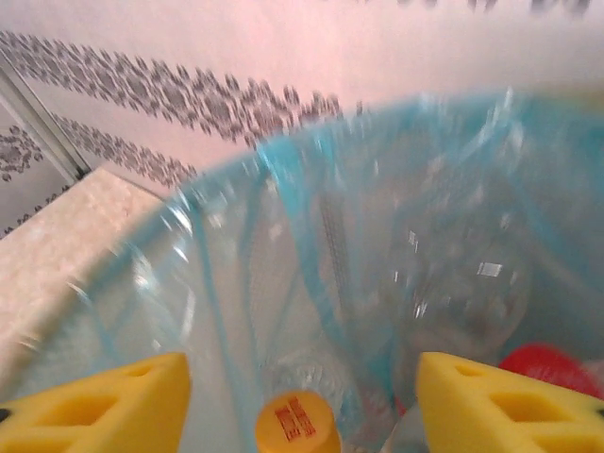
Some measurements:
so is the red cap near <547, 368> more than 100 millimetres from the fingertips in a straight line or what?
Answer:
No.
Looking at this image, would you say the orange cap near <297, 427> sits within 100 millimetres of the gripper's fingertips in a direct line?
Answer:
Yes.
